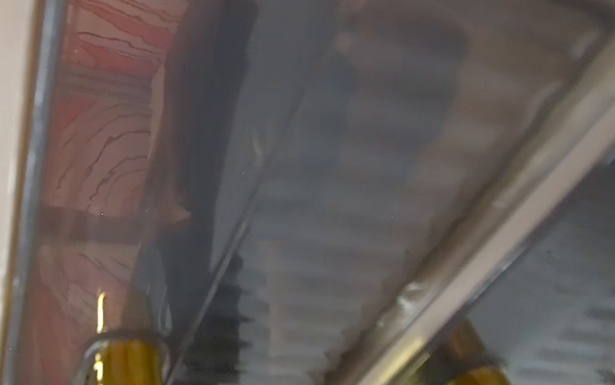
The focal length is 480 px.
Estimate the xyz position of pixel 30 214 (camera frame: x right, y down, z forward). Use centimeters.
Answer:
(-3.6, 0.3, 5.5)

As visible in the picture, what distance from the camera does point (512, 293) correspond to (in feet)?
0.329

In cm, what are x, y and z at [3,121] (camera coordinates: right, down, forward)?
(-3.4, -0.7, 4.6)

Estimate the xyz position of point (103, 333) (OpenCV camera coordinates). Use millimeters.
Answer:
(-33, 22, 74)

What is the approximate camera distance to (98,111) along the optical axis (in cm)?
5.1

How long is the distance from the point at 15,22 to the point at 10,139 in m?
0.013

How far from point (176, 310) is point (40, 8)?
0.050m

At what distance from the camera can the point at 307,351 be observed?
94 millimetres

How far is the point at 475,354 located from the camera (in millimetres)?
112

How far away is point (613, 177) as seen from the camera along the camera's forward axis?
8.8cm

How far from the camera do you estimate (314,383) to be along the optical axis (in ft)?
0.336

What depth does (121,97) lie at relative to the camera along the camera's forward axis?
0.167 feet

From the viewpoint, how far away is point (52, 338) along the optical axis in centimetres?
7.0

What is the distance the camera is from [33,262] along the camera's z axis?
6.0 cm
